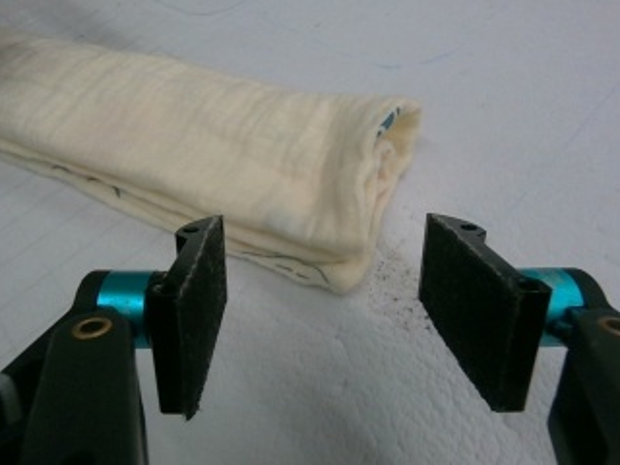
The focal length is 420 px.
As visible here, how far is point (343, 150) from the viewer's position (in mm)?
150

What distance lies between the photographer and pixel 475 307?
8.0 centimetres

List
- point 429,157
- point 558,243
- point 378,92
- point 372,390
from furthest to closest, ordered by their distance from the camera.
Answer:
point 378,92 → point 429,157 → point 558,243 → point 372,390

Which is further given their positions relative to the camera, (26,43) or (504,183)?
(26,43)

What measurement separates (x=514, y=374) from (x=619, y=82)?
0.608 ft

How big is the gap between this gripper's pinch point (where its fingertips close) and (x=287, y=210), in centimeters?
3.9

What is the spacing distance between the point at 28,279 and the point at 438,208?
0.539ft

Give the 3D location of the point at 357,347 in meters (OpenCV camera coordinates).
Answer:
(0.015, 0.037, 0.137)

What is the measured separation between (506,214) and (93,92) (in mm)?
183

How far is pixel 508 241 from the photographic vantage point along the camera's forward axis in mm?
155

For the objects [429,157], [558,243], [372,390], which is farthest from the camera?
[429,157]

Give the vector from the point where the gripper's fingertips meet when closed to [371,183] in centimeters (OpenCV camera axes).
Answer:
(1.9, -2.3, 3.1)

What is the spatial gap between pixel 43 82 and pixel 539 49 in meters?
0.24

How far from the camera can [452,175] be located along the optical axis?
17.4 cm

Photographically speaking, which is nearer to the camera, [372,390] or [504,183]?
[372,390]

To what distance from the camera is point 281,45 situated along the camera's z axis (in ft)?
0.77

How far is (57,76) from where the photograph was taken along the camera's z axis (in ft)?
0.64

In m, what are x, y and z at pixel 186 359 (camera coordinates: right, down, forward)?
(-0.021, 0.021, 0.070)

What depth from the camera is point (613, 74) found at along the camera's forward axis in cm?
20.0

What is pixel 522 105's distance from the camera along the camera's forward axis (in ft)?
0.63

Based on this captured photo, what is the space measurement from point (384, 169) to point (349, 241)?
4.5cm

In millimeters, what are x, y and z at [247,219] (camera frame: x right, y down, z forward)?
(-23, -5, 152)

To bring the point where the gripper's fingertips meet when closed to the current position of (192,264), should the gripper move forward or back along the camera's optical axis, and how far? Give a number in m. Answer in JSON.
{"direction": "back", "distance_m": 0.037}

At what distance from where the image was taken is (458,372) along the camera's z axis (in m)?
0.13

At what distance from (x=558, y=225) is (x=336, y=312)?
0.285ft

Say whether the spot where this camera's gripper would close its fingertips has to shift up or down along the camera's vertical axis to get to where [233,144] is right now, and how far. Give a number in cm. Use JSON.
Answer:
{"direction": "up", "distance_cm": 4.2}
